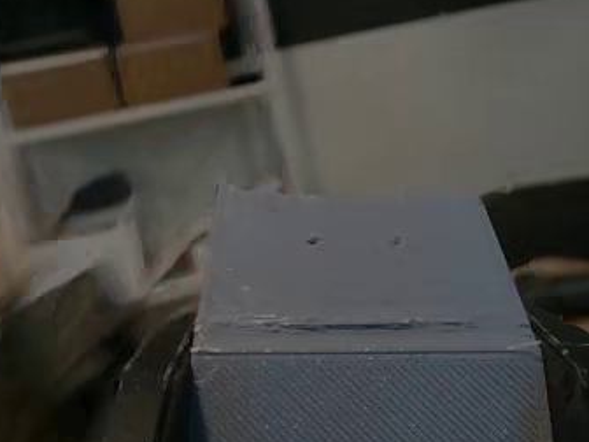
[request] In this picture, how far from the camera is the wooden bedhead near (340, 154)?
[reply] This image doesn't seem to have a wooden bedhead in it.
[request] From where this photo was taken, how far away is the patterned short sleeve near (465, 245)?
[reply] I can't spot any patterned short sleeve.
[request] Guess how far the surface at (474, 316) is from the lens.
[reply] Depth: 0.085 m.
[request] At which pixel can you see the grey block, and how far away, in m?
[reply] (360, 416), 0.082 m
